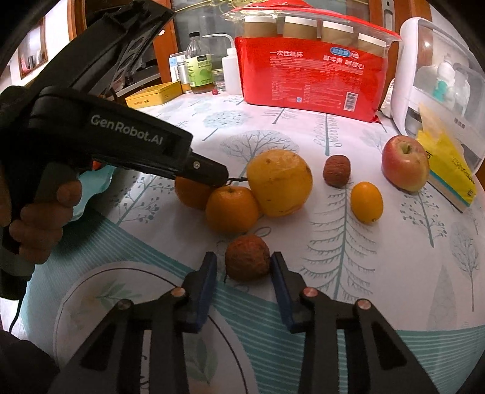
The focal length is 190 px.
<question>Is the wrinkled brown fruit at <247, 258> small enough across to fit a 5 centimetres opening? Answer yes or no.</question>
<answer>Yes.</answer>
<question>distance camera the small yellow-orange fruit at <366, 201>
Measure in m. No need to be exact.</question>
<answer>Approx. 0.13 metres.</answer>
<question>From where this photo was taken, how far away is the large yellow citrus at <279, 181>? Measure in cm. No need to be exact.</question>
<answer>Approx. 12 centimetres.</answer>
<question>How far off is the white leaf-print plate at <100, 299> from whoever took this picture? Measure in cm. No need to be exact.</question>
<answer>Approx. 11 centimetres.</answer>
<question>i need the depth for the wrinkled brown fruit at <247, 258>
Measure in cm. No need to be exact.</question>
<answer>Approx. 10 centimetres.</answer>
